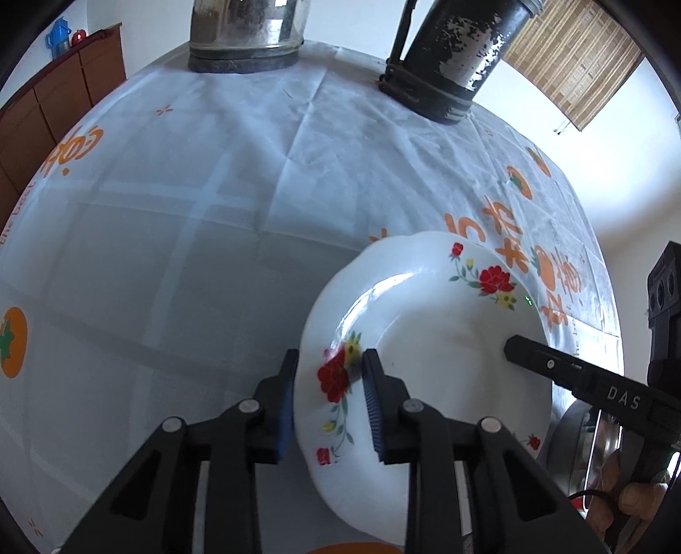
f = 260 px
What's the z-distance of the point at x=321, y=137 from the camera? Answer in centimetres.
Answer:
19.5 cm
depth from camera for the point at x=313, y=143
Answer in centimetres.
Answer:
18.9 cm
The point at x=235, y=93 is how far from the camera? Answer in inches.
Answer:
7.8 in
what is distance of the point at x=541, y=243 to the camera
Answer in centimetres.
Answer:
23.8 cm
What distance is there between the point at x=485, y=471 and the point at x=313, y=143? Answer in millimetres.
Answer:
229 mm
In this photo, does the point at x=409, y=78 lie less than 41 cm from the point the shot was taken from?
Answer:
yes
